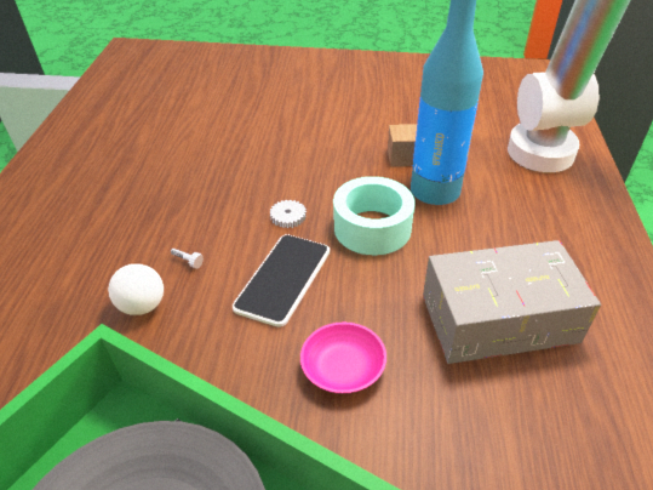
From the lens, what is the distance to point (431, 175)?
77.8cm

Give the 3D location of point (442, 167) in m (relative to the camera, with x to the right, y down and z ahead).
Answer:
(0.161, -0.106, 0.766)

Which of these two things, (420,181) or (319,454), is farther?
(420,181)

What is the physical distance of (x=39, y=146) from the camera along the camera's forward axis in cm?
93.2

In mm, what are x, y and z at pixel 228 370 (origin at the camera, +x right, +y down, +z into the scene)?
(-106, 136, 606)

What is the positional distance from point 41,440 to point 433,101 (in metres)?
0.570

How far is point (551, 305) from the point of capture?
57.3cm

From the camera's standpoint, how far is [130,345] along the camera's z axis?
0.542m

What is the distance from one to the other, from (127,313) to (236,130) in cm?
42.0

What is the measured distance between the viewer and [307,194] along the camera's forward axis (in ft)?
2.727

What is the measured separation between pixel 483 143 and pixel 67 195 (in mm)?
646

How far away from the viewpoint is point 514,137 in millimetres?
877

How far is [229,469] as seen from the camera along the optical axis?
0.476m

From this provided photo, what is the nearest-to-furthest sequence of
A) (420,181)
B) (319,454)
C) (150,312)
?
(319,454), (150,312), (420,181)

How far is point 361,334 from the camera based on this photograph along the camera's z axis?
0.620 m

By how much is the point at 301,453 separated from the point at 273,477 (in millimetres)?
75

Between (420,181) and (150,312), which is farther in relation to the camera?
(420,181)
